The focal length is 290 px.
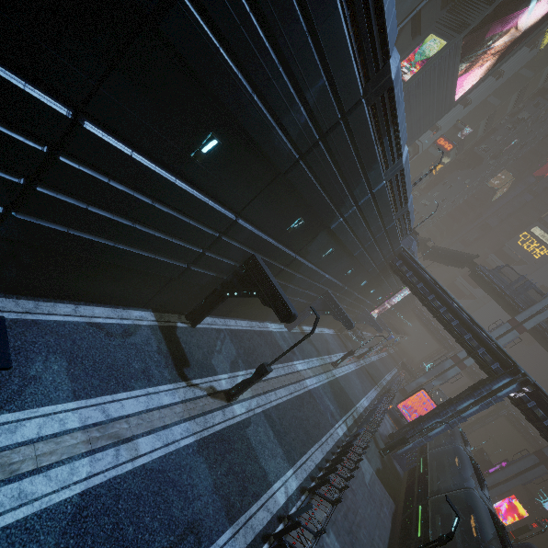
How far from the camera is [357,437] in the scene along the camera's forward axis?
1938cm

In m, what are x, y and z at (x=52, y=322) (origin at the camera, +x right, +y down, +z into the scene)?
(-7.01, 1.53, 9.24)

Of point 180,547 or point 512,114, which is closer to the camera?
point 180,547

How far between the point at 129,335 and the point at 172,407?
10.6 feet

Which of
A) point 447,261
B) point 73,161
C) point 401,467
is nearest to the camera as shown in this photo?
point 73,161

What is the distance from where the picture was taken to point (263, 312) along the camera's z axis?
834 inches

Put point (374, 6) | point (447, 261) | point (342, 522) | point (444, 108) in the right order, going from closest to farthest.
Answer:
1. point (374, 6)
2. point (342, 522)
3. point (444, 108)
4. point (447, 261)

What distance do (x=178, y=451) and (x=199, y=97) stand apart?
34.7ft

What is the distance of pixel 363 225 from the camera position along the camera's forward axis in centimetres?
1811

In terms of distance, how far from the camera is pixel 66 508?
652cm

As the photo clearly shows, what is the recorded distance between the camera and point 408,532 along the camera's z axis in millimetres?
16293

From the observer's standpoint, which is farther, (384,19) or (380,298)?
(380,298)

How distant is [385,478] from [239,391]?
15358 mm

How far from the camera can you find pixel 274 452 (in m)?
13.3

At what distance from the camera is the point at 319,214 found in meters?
14.3

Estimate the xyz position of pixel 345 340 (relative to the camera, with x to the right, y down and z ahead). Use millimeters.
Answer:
(9843, 9240, 40667)

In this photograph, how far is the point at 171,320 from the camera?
45.8 feet

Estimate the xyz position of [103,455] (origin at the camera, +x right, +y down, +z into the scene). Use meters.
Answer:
(-4.60, 4.90, 7.82)

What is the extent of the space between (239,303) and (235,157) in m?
10.3

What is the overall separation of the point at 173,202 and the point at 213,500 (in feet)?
31.5

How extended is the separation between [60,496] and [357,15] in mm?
14089

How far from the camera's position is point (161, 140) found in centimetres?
762

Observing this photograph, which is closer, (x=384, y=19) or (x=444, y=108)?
(x=384, y=19)
